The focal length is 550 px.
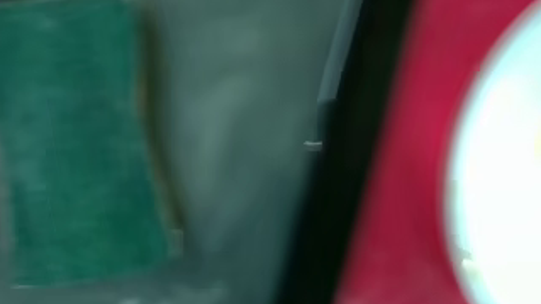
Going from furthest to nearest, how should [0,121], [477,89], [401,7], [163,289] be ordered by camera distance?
[477,89] > [163,289] > [401,7] > [0,121]

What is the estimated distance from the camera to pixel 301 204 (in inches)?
8.84

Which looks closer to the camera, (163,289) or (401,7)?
(401,7)

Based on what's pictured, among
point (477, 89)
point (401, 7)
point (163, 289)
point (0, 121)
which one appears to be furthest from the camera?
point (477, 89)

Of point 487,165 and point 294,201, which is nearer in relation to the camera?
point 294,201

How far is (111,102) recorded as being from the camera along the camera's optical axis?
17.3 centimetres

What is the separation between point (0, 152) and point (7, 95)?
1.8 centimetres

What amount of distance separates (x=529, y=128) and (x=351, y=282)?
0.106 m

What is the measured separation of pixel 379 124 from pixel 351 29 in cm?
4.9

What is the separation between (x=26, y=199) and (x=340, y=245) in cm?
10.7

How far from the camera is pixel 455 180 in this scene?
243 millimetres

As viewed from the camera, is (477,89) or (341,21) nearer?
(341,21)

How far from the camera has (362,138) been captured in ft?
0.651

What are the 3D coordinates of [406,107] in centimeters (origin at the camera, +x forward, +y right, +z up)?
(23.2, 5.7, 1.8)

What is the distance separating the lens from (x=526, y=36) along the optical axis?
24.1 centimetres

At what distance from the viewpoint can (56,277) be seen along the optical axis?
176 millimetres

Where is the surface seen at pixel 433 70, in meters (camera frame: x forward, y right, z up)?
(0.233, 0.069, 0.034)

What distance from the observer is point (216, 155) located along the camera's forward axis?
8.41 inches

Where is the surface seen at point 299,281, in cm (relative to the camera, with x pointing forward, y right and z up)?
(22.0, 1.2, -5.2)

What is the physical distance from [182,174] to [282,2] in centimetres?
7.6

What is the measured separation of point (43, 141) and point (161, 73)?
52 mm

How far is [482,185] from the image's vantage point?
24.7 cm

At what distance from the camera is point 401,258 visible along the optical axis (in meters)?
0.243
